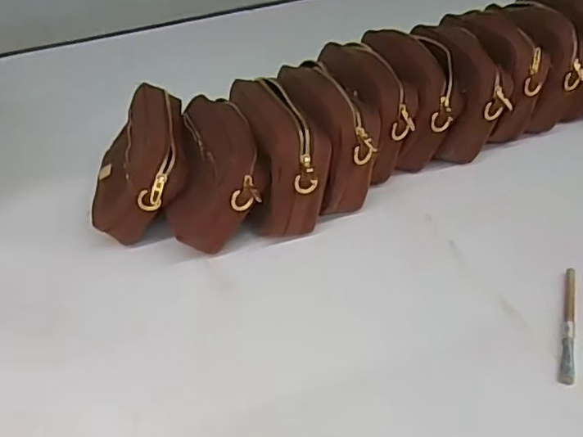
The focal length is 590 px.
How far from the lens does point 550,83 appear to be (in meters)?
0.70

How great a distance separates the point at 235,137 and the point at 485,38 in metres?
0.35

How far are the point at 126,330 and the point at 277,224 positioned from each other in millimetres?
180

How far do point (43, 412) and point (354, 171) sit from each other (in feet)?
1.21

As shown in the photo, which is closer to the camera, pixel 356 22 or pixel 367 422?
pixel 367 422

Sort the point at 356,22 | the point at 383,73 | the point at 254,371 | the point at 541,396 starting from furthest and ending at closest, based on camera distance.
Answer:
the point at 356,22 > the point at 383,73 > the point at 254,371 > the point at 541,396

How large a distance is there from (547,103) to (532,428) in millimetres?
439

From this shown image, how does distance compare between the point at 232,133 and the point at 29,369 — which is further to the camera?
the point at 232,133

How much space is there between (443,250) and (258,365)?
0.743 ft

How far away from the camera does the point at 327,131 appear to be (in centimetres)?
59.1

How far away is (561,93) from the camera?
28.08 inches

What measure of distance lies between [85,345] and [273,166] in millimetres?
248

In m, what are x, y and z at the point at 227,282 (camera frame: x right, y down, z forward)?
(-0.065, 0.065, 0.592)

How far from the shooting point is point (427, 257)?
1.959 ft

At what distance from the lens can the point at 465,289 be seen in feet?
1.82

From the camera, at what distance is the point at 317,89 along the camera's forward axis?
0.62 metres

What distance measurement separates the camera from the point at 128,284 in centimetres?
60.2

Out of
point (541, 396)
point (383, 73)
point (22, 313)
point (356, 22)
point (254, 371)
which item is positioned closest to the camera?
point (541, 396)

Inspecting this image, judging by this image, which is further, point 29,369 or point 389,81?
point 389,81

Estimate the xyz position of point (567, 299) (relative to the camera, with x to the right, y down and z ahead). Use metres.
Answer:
(0.243, 0.072, 0.516)

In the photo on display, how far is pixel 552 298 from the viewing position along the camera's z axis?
52.0 cm

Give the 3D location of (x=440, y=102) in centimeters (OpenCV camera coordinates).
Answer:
(17.0, -13.2, 66.7)

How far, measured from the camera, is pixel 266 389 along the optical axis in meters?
0.49
